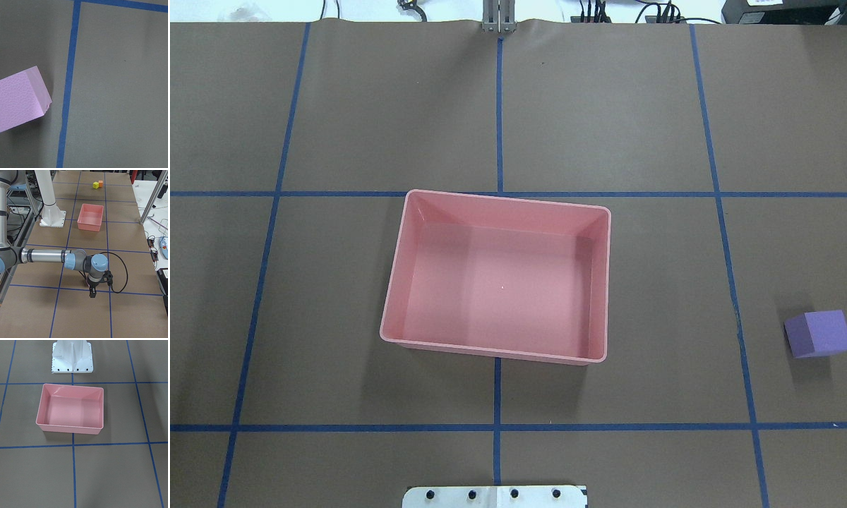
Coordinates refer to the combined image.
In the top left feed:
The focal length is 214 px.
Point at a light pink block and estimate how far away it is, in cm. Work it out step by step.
Pixel: (16, 99)
Endpoints: (7, 76), (26, 122)
Size in the image = √((26 - 7)² + (122 - 76)²) = 50 px
Actual size ≈ 6.1 cm
Depth = focal length · actual size / size in the image = 214 · 6.1 / 50 = 26.1 cm
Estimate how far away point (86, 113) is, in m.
0.336
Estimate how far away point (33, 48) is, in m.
0.319
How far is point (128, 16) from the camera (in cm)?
32.1
